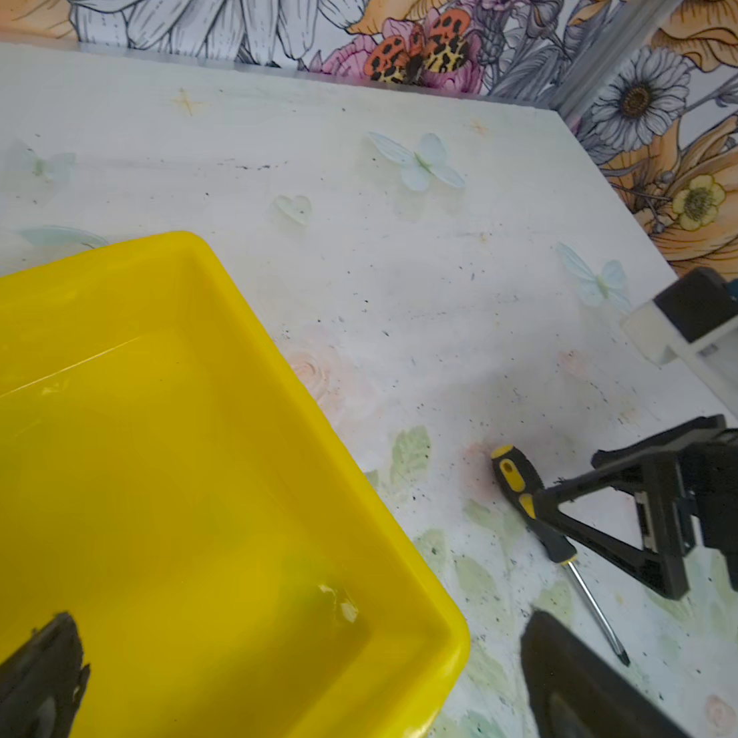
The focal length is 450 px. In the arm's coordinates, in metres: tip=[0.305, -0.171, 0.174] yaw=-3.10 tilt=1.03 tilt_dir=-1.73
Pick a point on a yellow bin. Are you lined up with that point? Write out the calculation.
Yellow bin: pixel (55, 441)
Spot straight below the gripper: (202, 662)
Gap right in the image ≈ -0.090 m
Gap up in the image ≈ 0.097 m
Image right, in the arm's axes = (cos(yaw), sin(yaw)) = (cos(-3.10), sin(-3.10)) = (-0.999, -0.042)
Image up, in the arm's axes = (-sin(yaw), cos(yaw)) = (0.042, -0.999)
Move = gap right × image right + gap up × image up = -0.090 × (-0.999, -0.042) + 0.097 × (0.042, -0.999) = (0.094, -0.093) m
Goal = tip + move = (0.305, -0.171) + (0.094, -0.093) = (0.399, -0.264) m
Distance to move = √(0.094² + (-0.093)²) = 0.132 m
Lined up (within 0.02 m)? 0.132 ≥ 0.02, so no
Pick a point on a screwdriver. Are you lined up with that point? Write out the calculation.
Screwdriver: pixel (518, 479)
Spot straight below the gripper: (202, 662)
Gap right in the image ≈ 0.206 m
Gap up in the image ≈ 0.105 m
Image right, in the arm's axes = (cos(yaw), sin(yaw)) = (cos(-3.10), sin(-3.10)) = (-0.999, -0.042)
Image up, in the arm's axes = (-sin(yaw), cos(yaw)) = (0.042, -0.999)
Move = gap right × image right + gap up × image up = 0.206 × (-0.999, -0.042) + 0.105 × (0.042, -0.999) = (-0.201, -0.114) m
Goal = tip + move = (0.305, -0.171) + (-0.201, -0.114) = (0.104, -0.285) m
Distance to move = √((-0.201)² + (-0.114)²) = 0.231 m
Lined up (within 0.02 m)? 0.231 ≥ 0.02, so no
